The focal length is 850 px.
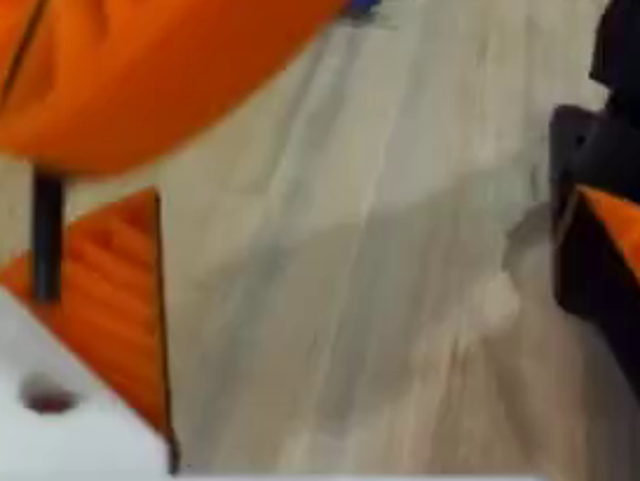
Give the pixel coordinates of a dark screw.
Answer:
(48, 233)

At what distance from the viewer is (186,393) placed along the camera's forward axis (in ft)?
1.157

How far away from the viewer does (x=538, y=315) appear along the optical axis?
44.3 cm

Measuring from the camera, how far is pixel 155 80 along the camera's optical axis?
91mm

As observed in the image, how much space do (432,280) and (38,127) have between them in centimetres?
36.0

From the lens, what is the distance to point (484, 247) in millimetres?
474

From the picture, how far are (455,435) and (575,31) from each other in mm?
450

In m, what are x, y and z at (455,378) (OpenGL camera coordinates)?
(0.058, -0.060, -0.397)

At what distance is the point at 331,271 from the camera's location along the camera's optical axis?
43.2 centimetres

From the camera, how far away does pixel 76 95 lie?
0.303 ft

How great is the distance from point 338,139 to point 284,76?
0.074 meters

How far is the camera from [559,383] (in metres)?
0.411

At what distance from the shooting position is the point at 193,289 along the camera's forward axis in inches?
15.65

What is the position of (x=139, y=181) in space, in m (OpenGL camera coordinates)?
(-0.096, 0.031, -0.448)

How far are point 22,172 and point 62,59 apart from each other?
358 millimetres

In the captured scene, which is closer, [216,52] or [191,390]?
[216,52]

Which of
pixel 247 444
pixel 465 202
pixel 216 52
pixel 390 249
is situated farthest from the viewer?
pixel 465 202
